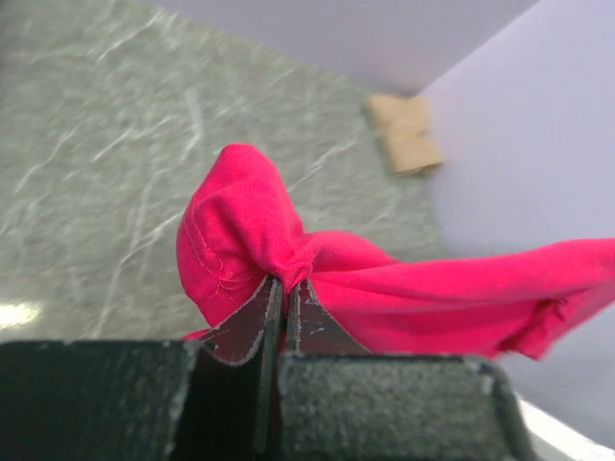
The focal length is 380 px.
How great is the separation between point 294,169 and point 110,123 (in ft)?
1.080

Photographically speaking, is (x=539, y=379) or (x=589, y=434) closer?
(x=589, y=434)

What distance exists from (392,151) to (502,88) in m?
0.298

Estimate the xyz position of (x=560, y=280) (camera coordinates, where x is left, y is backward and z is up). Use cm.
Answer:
(-14.6, -21.4, -2.8)

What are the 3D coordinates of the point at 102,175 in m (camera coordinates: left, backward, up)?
(0.284, -0.520, 0.080)

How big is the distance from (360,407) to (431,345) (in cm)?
20.2

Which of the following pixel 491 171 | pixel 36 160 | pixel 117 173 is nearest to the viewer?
pixel 36 160

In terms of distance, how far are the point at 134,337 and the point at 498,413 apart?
1.690ft

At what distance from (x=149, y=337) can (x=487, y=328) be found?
1.360 feet

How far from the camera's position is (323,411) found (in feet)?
0.099

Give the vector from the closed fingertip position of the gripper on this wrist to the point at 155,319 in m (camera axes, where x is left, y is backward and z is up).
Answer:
(0.194, -0.347, -0.097)

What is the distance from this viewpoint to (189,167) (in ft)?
1.988

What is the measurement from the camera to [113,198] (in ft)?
1.702

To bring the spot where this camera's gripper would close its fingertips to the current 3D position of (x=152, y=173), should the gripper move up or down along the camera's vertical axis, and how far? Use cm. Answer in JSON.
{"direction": "up", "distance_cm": 10.7}

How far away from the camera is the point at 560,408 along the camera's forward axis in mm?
777

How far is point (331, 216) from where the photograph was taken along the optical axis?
2.488 ft

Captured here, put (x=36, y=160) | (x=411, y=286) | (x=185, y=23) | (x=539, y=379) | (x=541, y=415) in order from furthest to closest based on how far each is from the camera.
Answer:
(x=539, y=379) → (x=185, y=23) → (x=541, y=415) → (x=36, y=160) → (x=411, y=286)

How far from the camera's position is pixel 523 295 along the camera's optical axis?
0.211 meters

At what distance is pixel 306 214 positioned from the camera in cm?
71.9

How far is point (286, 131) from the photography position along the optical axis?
0.769 m

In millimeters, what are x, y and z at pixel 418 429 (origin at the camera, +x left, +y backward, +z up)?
(-9, -29, -16)

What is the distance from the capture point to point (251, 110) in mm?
729

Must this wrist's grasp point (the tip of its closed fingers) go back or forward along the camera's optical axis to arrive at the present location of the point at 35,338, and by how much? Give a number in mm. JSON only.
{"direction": "forward", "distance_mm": 266}

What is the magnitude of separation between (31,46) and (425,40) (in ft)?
2.606

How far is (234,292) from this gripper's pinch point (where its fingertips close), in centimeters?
2.8

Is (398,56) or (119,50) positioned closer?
(119,50)

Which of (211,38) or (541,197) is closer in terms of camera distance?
(211,38)
